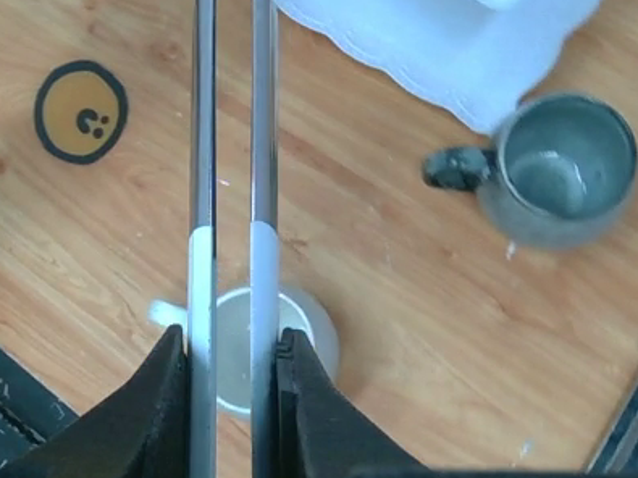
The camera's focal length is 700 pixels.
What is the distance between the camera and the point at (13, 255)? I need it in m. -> About 0.552 m.
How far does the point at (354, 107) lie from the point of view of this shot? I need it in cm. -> Somewhere near 54.2 cm.
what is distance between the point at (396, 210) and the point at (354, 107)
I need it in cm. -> Around 8.8 cm, point to point.
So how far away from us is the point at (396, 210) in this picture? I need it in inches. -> It's about 20.6 in away.
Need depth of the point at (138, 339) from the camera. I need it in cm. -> Depth: 52.5 cm.
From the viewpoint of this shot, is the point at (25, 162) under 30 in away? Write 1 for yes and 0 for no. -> 1
